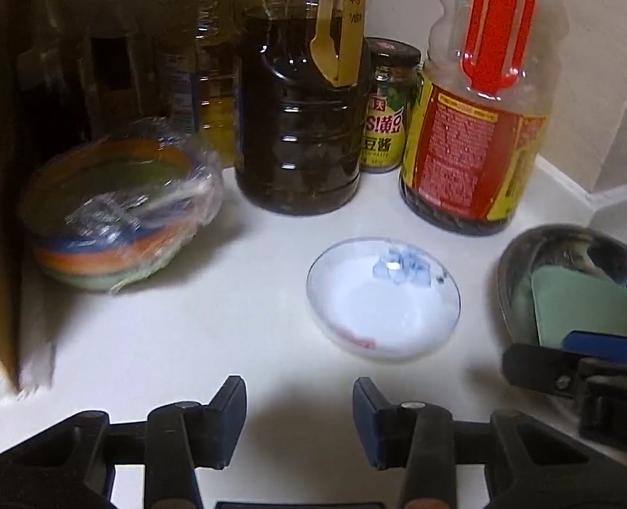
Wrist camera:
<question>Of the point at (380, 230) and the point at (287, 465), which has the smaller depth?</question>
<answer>The point at (287, 465).</answer>
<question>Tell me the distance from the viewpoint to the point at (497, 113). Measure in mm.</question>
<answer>About 281 millimetres.</answer>
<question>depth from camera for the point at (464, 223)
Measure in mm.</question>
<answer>About 350 millimetres.</answer>
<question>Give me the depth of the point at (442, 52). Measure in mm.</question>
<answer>About 294 millimetres.</answer>
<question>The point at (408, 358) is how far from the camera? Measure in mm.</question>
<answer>About 265 millimetres.</answer>
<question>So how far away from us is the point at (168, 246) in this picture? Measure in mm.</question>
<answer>About 262 millimetres.</answer>
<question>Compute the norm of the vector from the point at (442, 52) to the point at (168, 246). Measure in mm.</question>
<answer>About 241 millimetres.</answer>
